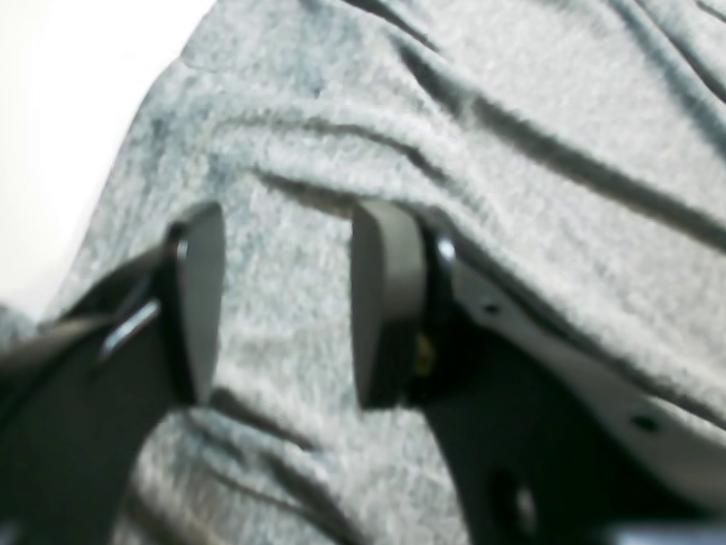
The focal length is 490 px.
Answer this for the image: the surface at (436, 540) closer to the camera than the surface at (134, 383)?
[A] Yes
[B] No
[B] No
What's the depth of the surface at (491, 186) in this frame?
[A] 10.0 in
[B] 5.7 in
[A] 10.0 in
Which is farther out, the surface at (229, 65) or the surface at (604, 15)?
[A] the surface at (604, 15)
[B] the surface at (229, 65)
[A] the surface at (604, 15)
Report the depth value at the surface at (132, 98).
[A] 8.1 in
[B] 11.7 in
[A] 8.1 in
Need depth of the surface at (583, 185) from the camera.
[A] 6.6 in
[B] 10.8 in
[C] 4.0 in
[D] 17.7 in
[B] 10.8 in
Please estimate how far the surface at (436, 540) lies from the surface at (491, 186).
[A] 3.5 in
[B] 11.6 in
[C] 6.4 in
[C] 6.4 in
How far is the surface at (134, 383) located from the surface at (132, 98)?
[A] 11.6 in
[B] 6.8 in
[B] 6.8 in
